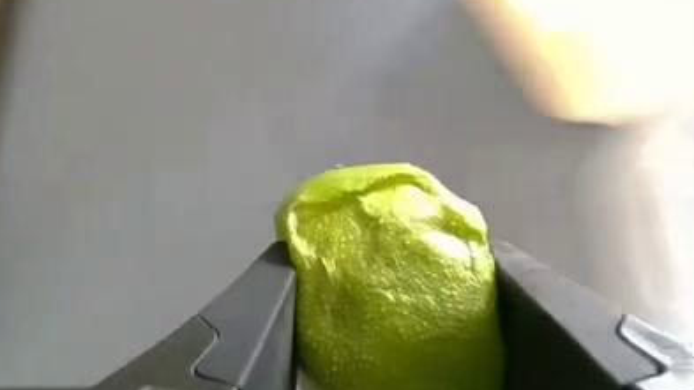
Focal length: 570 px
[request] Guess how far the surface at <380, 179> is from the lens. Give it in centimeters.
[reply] 10.3 centimeters
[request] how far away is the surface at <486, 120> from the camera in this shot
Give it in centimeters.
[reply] 30.4 centimeters
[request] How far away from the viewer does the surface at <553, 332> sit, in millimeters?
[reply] 74 millimeters
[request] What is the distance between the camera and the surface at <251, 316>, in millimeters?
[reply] 75 millimeters
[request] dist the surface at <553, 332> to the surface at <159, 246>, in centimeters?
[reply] 23.1 centimeters
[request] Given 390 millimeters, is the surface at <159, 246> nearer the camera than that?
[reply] yes
